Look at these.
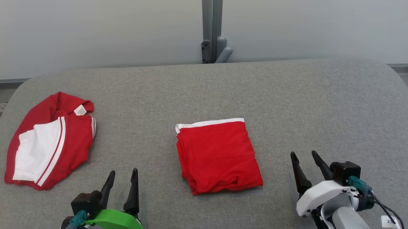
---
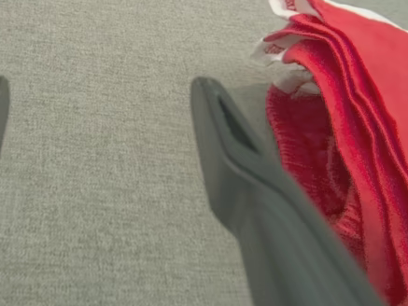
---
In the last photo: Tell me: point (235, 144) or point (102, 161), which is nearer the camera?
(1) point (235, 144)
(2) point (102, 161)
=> (1)
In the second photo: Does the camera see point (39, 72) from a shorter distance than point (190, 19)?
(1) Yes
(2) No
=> (1)
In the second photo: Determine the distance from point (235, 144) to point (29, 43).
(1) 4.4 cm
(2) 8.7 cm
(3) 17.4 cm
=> (3)
